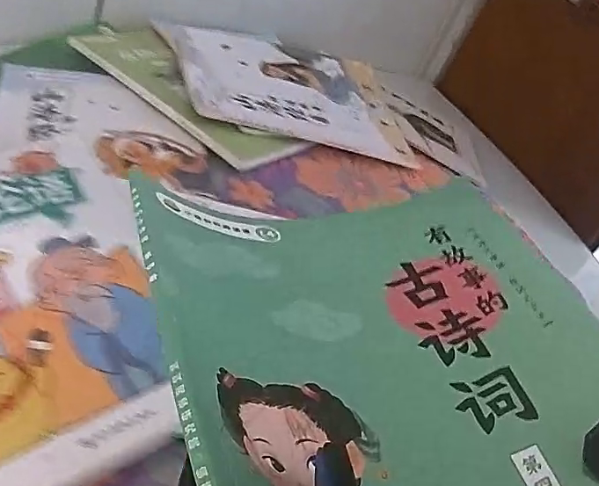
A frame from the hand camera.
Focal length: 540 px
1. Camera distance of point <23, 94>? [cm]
The camera is 37.3 centimetres from point <23, 94>.
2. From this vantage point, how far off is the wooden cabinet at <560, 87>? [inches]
It's about 24.8 inches away.
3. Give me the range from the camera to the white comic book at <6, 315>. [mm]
Approximately 227 millimetres.
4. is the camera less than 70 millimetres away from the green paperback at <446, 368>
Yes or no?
no
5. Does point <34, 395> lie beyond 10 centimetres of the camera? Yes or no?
yes
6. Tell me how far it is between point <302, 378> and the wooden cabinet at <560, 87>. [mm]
Straight line: 641 millimetres.
